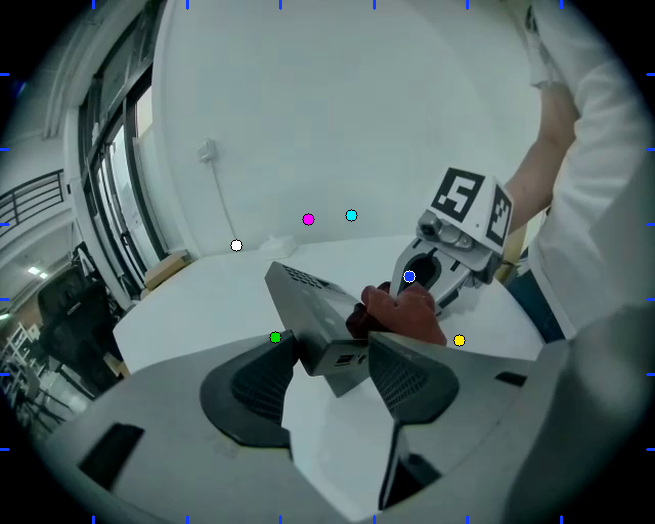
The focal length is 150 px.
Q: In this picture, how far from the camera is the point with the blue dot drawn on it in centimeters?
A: Roughly 20 centimetres from the viewpoint.
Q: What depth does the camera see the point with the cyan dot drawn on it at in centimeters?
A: It's about 59 centimetres away.
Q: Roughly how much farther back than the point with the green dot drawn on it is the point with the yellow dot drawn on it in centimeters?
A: Roughly 9 centimetres farther from the camera.
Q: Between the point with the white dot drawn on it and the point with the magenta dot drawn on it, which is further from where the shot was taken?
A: The more distant is the point with the white dot drawn on it.
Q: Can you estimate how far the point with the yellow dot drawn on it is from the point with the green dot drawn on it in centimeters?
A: Somewhere around 24 centimetres.
